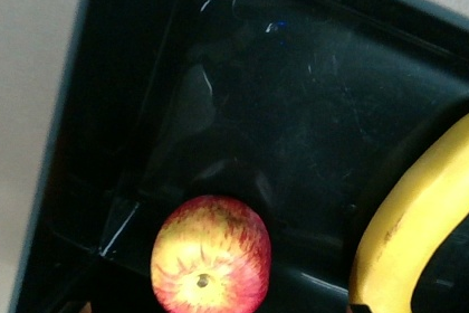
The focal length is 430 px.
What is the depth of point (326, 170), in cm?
27.6
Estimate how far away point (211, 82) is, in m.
0.265
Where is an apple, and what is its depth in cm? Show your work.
Position in the image: (211, 258)
Edges: (151, 263), (270, 263)
Apparent span = 270 - 151 = 119 px
Physical span ≈ 6.7 cm
Distance from the camera = focal length * physical span / apparent span = 430 * 6.7 / 119 = 24.2 cm
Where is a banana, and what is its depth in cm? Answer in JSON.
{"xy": [467, 163], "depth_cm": 22.7}
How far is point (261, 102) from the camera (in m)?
0.265
